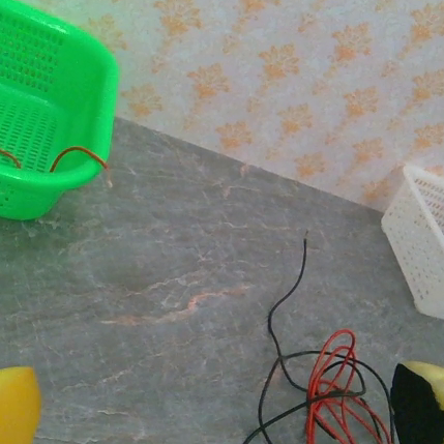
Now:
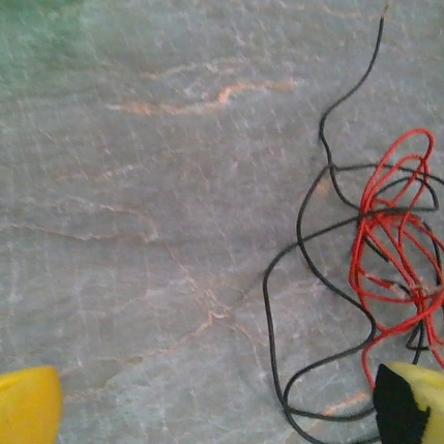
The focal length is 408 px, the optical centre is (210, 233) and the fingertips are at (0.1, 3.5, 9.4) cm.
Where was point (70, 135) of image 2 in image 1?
[73, 349]
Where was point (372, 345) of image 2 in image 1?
out of view
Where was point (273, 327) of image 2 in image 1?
out of view
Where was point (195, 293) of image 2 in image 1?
out of view
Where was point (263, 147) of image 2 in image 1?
[225, 344]
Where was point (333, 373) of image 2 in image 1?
out of view
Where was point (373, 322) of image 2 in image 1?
out of view
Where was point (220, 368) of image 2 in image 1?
out of view
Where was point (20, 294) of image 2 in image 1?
out of view
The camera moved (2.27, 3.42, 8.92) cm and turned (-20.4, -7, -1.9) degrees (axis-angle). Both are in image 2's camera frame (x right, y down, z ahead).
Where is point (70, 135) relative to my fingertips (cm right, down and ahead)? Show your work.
Match in image 1: (73, 349)
Lens distortion: small
Corrected for the turn = (73, 349) rotated by (20.4, 7, 1.9) degrees = (129, 196)
Shift in y = 196 - 135 = 61 px
Pixels from centre = 196 - 233 = -37 px
Depth = (focal length × move down - pixels from centre × move ahead) / shift = (408 × 3.42 - (-37) × 8.92) / 61 = (1395.36 - (-330.04)) / 61 = 1725.4 / 61 = 28.3 cm
Right of the camera = (x - centre x) × depth / focal length = (70 - 210) × 28.3 / 408 = -9.7 cm
Down from the camera = (y - centre y) × depth / focal length = (135 - 233) × 28.3 / 408 = -6.8 cm
Offset = (right, down, depth) - fingertips = (-9.7, -6.8, 28.3) - (0.1, 3.5, 9.4) = (-9.8, -10.3, 18.9) cm
Is that point where the fingertips would close? no
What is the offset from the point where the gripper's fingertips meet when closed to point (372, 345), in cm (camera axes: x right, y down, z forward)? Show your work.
Match in image 1: out of view, so can't triangulate
Depth by eye ≈ 29.2 cm
Right of the camera = (x - centre x) × depth / focal length = (372 - 210) × 29.2 / 408 = 11.6 cm
Down from the camera = (y - centre y) × depth / focal length = (345 - 233) × 29.2 / 408 = 8.0 cm
Offset = (right, down, depth) - fingertips = (11.6, 8.0, 29.2) - (0.1, 3.5, 9.4) = (11.5, 4.5, 19.8) cm
Is that point where the fingertips would close? no
